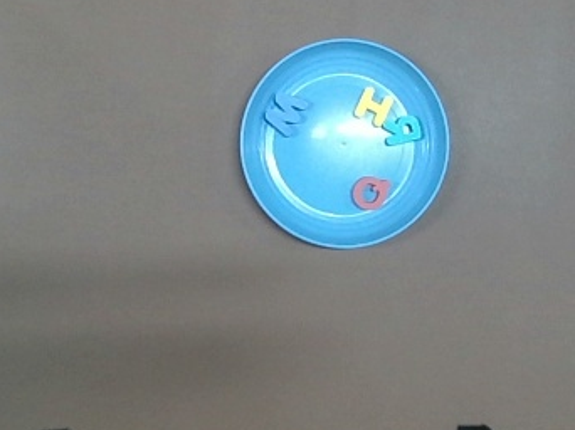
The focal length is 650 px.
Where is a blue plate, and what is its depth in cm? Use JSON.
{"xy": [345, 121], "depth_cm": 63.4}
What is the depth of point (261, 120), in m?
0.627
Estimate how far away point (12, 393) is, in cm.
64.7
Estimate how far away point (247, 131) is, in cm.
61.7
